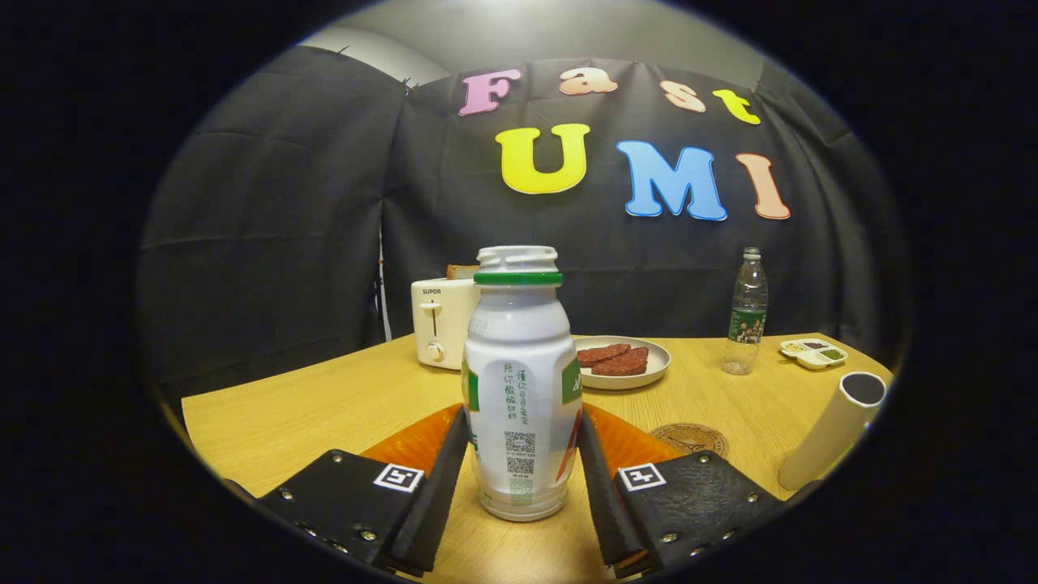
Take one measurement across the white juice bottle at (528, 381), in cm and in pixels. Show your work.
Actual size ≈ 4.8 cm
Opposite edges: (463, 387), (580, 378)
Apparent size = √((580 − 463)² + (387 − 378)²) = 117 px
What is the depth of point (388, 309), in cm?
88.1
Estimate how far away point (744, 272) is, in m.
0.30
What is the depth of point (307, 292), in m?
0.62
